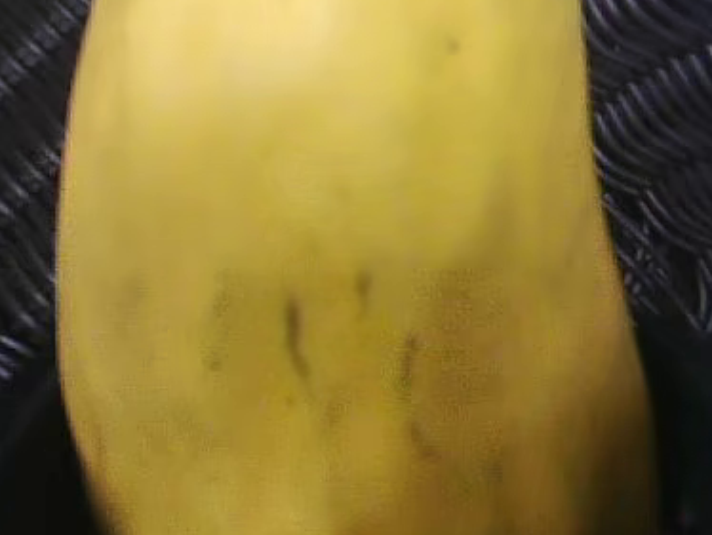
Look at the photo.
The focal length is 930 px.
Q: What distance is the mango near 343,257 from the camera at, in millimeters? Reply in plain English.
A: Estimated at 74 millimeters.
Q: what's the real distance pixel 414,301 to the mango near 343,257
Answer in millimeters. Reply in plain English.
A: Around 7 millimeters, point to point.
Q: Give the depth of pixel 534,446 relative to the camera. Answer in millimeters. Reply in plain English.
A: I'd say 83 millimeters.
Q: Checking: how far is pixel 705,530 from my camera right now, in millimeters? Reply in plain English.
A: The depth is 98 millimeters.
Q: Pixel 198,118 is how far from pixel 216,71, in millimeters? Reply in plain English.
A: About 4 millimeters.
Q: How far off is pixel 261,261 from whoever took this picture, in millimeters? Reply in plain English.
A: Roughly 75 millimeters from the viewpoint.
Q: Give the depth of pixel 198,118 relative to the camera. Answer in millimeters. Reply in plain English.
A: The camera is 74 millimeters from pixel 198,118.
